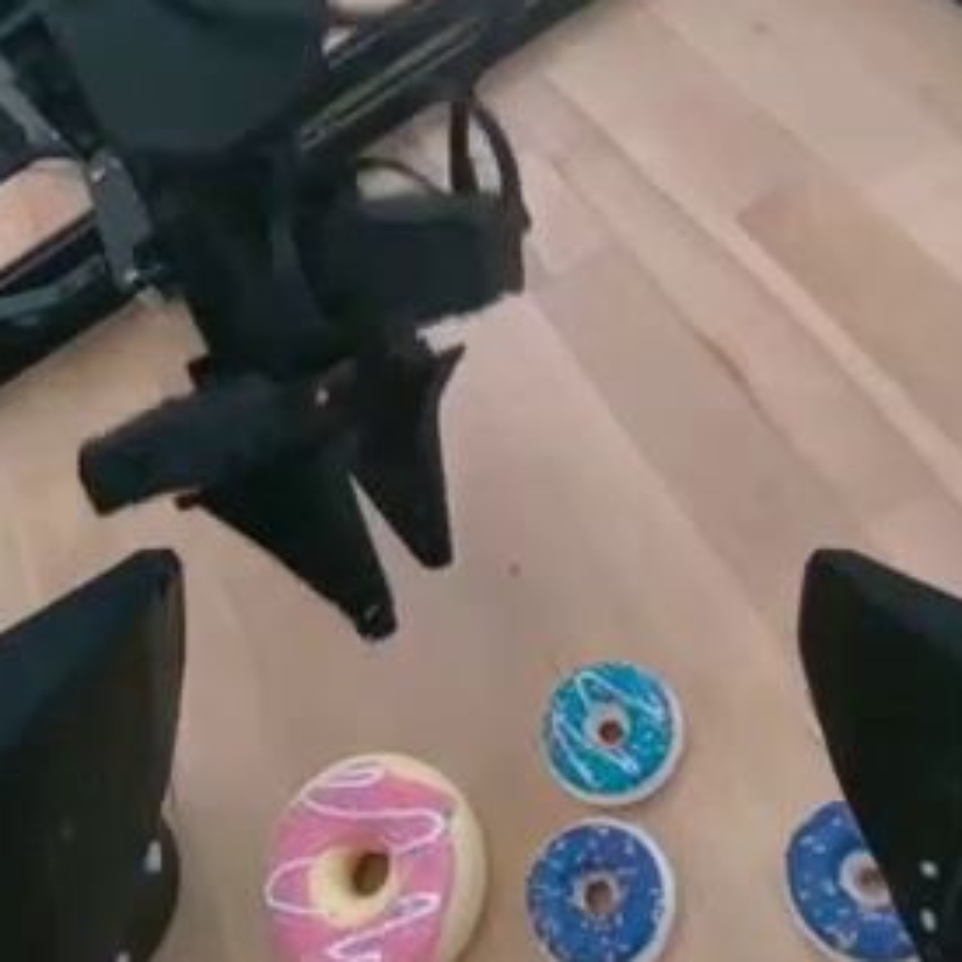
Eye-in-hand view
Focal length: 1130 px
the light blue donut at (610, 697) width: 0.050 m.
